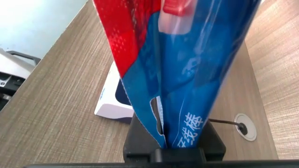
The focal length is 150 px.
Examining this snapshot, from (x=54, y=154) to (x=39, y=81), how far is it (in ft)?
0.309

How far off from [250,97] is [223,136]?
157 millimetres

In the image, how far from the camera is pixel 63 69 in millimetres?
216

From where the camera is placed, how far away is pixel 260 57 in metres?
0.441

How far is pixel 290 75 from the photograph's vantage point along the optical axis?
13.64 inches

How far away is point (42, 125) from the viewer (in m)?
0.176

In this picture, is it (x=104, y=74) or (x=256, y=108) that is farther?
(x=256, y=108)

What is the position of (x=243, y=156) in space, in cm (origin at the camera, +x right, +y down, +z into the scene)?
(17.0, 13.3, 27.5)

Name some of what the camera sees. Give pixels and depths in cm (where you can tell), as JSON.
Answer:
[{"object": "packet", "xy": [187, 70]}, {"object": "scanner", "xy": [115, 102], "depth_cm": 17.4}]

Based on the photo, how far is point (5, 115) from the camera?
0.167 metres

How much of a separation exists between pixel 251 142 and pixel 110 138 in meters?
0.275

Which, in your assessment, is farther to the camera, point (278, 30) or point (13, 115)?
point (278, 30)

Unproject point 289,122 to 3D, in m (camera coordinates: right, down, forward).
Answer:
(0.290, 0.081, 0.315)

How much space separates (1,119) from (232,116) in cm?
36.5

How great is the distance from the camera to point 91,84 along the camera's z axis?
22.2cm

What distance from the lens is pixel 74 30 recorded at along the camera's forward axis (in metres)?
0.254

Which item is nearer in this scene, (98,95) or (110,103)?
(110,103)

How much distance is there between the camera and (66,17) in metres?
1.168
